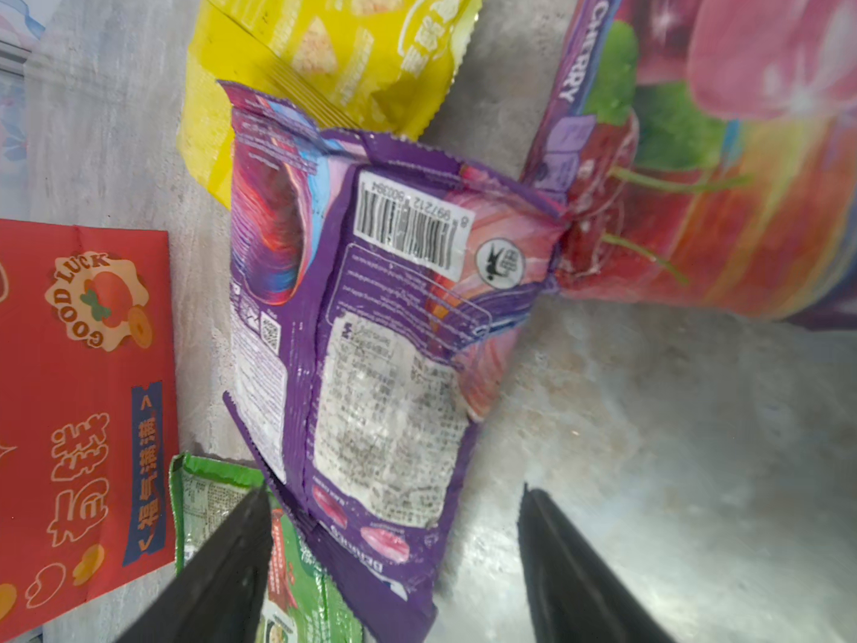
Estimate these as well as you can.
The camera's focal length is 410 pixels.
Under the rule 'ignore the green packet at [308, 614] unless it is the nearer of it and the purple packet at [392, 246] to the lens', is the green packet at [308, 614] ignored? Answer: yes
If a printer prints this photo starting from its bottom edge, which of the green packet at [308, 614] or the yellow packet at [332, 22] gets printed first? Answer: the green packet
